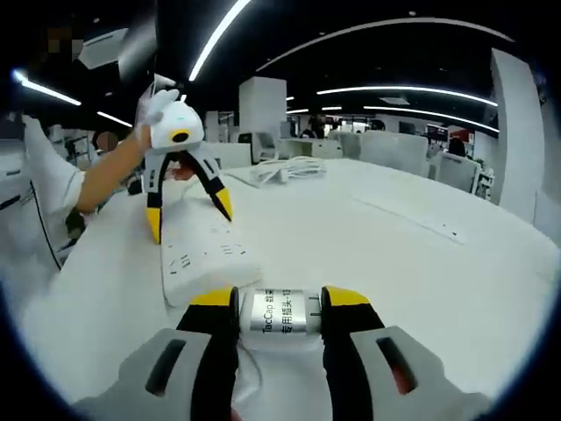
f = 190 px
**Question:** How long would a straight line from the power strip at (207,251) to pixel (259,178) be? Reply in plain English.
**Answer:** The direct distance between the power strip at (207,251) and pixel (259,178) works out to 14.3 inches.

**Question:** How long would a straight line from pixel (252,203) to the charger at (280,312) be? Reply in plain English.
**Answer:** The direct distance between pixel (252,203) and the charger at (280,312) works out to 11.2 inches.

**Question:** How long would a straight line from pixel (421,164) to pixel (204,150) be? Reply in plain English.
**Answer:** The direct distance between pixel (421,164) and pixel (204,150) works out to 42.2 inches.

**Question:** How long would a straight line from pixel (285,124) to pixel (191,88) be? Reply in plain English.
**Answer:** The direct distance between pixel (285,124) and pixel (191,88) works out to 123.9 inches.

